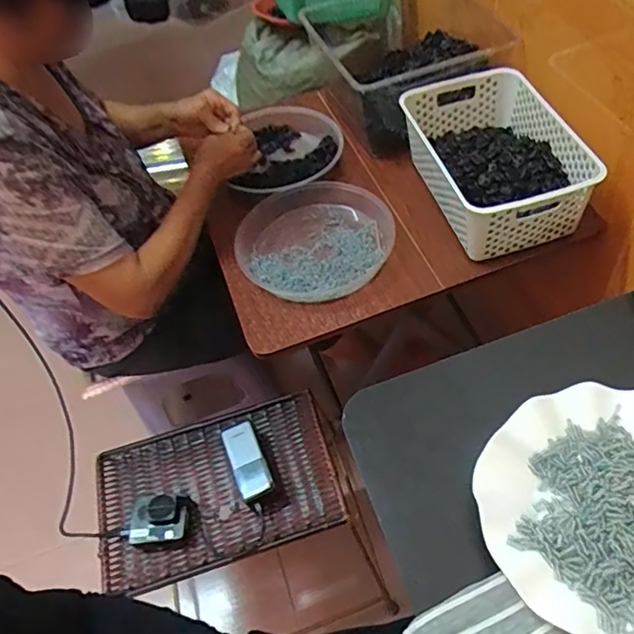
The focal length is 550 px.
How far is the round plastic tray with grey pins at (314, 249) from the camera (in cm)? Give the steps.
Edges: (233, 242), (395, 241)
Real size ≈ 24.6 cm
Apparent size = √((395 - 233)² + (242 - 241)²) = 162 px
Distance from the camera = focal length · real size / apparent size = 550 · 24.6 / 162 = 83.5 cm
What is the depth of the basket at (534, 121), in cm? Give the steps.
Edges: (453, 78), (550, 242)
Real size ≈ 29.5 cm
Apparent size = √((550 - 453)² + (242 - 78)²) = 191 px
Distance from the camera = focal length · real size / apparent size = 550 · 29.5 / 191 = 84.9 cm
